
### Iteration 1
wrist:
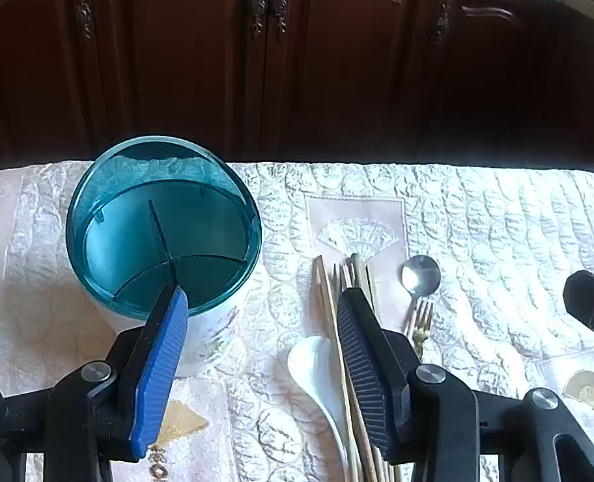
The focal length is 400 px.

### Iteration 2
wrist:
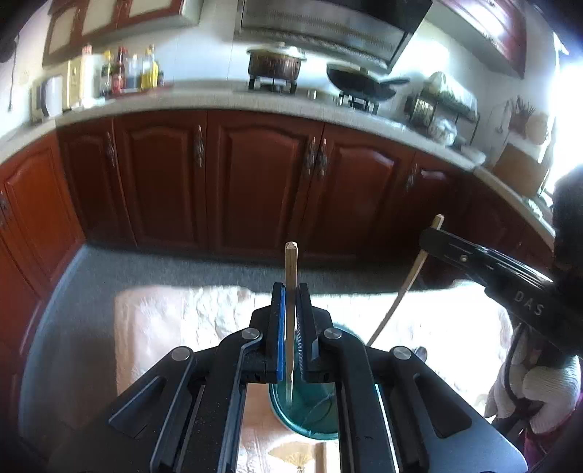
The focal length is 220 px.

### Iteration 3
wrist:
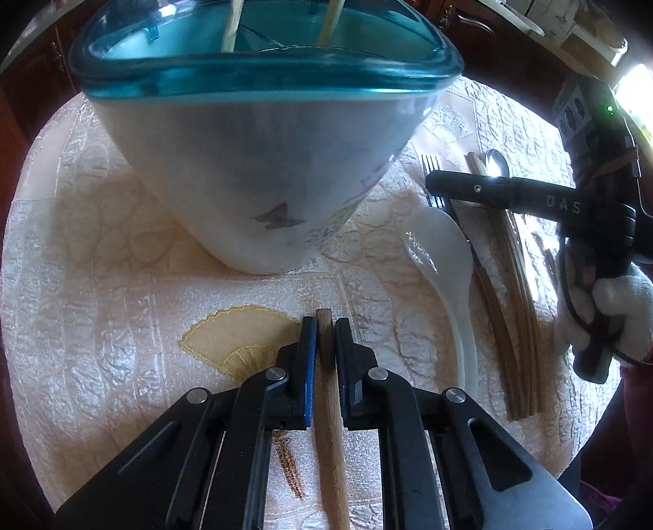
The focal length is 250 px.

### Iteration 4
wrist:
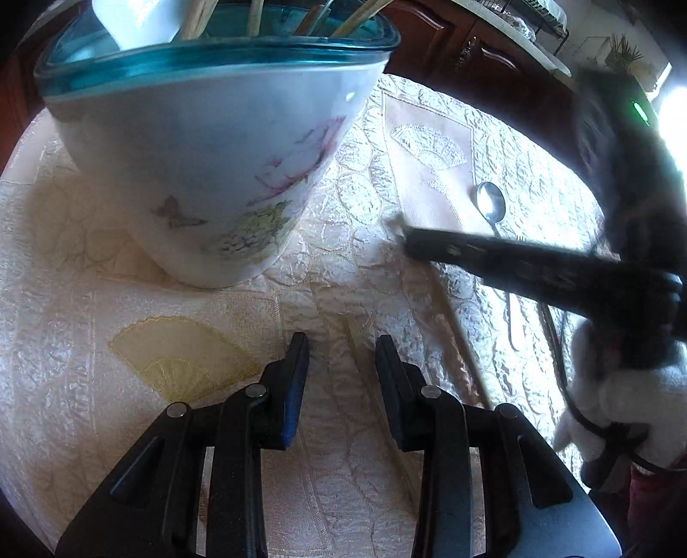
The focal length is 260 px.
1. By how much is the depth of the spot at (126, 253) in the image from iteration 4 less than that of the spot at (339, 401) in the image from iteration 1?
0.181 m
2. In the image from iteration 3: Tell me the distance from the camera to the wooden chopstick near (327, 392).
0.100 m
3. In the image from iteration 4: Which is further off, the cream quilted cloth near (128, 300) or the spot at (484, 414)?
the cream quilted cloth near (128, 300)
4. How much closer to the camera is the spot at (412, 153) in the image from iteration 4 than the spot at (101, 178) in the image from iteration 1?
0.041 m
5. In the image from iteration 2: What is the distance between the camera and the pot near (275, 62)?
0.659 m
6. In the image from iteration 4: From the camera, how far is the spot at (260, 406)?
0.076 m
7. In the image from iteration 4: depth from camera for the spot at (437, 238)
0.142 m
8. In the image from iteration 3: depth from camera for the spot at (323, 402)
0.098 m
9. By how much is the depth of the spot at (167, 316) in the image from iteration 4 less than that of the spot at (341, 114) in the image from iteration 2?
0.544 m
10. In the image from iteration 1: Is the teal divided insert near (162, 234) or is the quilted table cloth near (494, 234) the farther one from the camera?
the quilted table cloth
